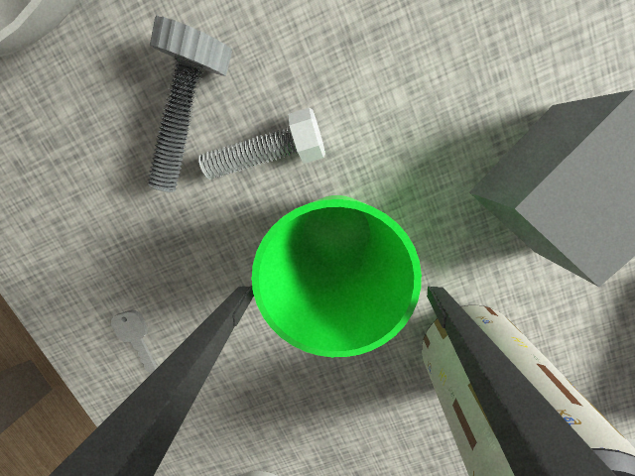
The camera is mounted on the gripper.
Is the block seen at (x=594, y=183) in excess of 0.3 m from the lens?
No

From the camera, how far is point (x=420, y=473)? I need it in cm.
I'd estimate 27.2 cm.

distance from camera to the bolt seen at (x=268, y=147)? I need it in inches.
It's 7.6 in away.

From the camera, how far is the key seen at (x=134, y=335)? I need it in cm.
Its depth is about 24.9 cm.

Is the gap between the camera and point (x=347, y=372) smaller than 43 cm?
Yes

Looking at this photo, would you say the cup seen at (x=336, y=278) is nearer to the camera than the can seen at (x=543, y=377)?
No

